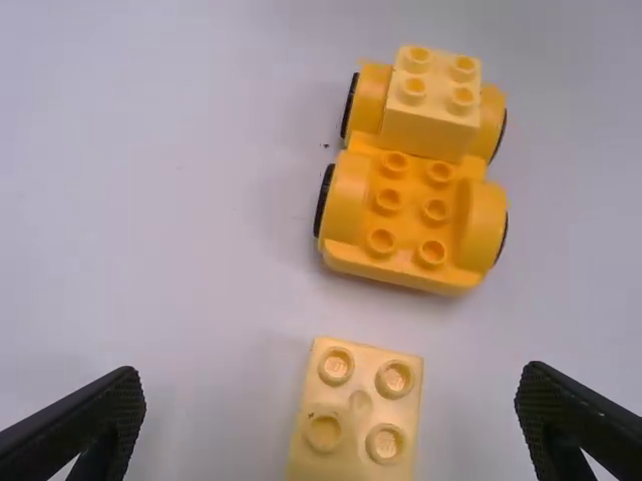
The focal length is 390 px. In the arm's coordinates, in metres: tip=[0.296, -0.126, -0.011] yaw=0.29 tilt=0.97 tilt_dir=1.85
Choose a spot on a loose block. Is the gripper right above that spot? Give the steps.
Loose block: at (359, 402)
Spot straight below the gripper: (331, 393)
Offset right in the image ≈ 0.008 m
Offset up in the image ≈ -0.002 m
Image right, in the arm's axes = (cos(yaw), sin(yaw)) = (cos(0.29), sin(0.29)) = (0.958, 0.286)
Image up, in the arm's axes = (-sin(yaw), cos(yaw)) = (-0.286, 0.958)
Move = offset right × image right + offset up × image up = 0.008 × (0.958, 0.286) + (-0.002) × (-0.286, 0.958) = (0.008, 0.000) m
New position = tip + move = (0.296, -0.126) + (0.008, 0.000) = (0.304, -0.126) m
Distance to move = √(0.008² + 0.000²) = 0.008 m
Lined up (within 0.02 m)? 0.008 < 0.02, so yes
